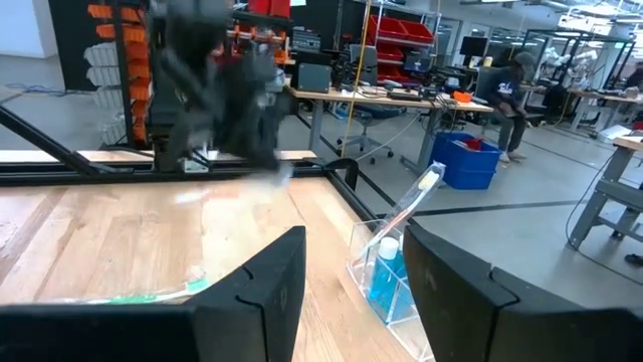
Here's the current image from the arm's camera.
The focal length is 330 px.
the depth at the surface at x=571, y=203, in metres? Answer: Maybe 3.076 m.
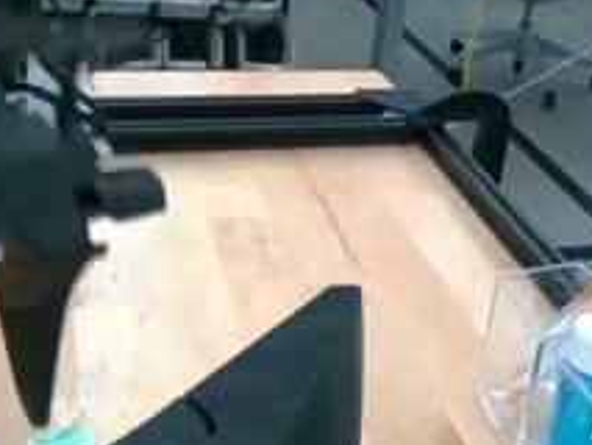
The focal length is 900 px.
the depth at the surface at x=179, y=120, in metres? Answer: Maybe 0.775 m.
